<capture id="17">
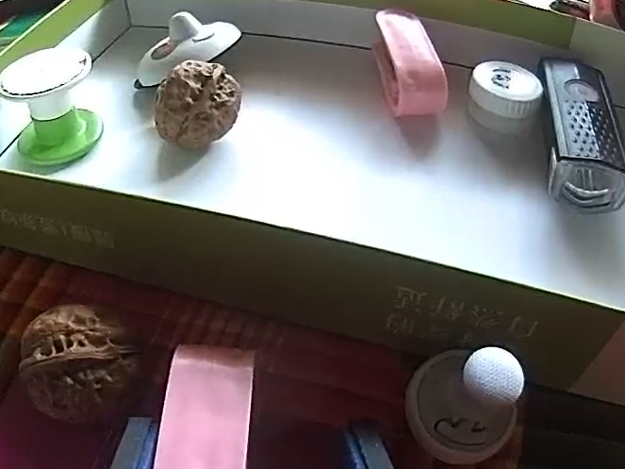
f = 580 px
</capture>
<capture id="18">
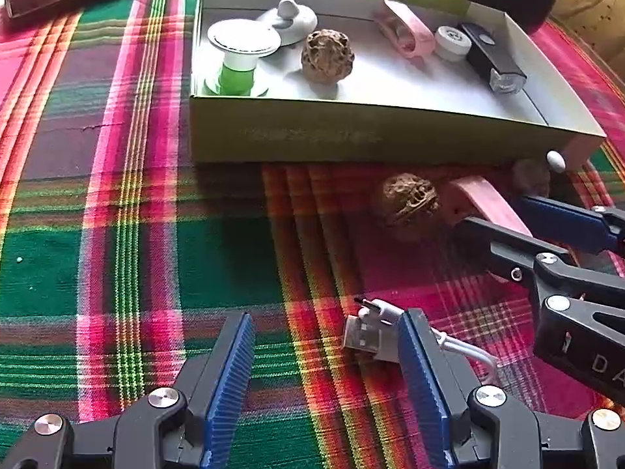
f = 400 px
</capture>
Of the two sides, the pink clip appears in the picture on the right.
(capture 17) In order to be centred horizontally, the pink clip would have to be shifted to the right.
